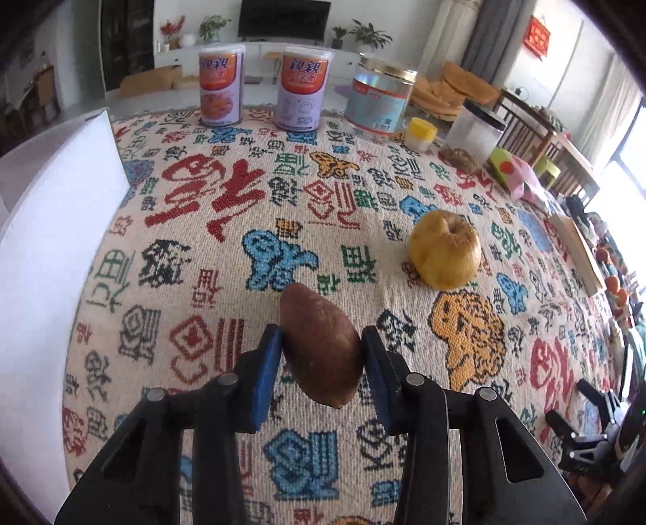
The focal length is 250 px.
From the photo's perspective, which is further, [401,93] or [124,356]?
[401,93]

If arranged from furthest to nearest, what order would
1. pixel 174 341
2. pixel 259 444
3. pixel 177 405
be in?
pixel 174 341 > pixel 259 444 > pixel 177 405

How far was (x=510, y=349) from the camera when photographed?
17.7cm

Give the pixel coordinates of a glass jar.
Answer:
(382, 101)

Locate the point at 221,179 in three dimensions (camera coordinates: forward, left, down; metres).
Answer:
(0.231, 0.100, -0.090)

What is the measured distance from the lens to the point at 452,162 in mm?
351

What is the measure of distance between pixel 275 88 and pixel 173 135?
2.03m

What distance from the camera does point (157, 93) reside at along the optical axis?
1578 mm

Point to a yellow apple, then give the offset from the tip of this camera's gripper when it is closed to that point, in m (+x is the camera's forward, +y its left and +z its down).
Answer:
(444, 255), offset (0.038, -0.093, -0.044)

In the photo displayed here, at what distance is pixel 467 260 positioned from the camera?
0.17m

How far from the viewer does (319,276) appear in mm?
189

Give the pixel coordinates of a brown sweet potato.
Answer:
(323, 351)

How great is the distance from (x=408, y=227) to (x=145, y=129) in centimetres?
40.2

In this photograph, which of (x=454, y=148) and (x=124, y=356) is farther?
(x=454, y=148)

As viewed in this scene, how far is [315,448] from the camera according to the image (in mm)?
121

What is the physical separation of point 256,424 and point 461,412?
0.06 m

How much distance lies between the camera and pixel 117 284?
15.0cm

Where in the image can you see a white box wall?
[49, 242]

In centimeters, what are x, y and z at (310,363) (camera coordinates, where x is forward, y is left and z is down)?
(10.2, 0.4, 4.1)

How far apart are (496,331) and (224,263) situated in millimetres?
247

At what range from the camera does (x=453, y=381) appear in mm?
156
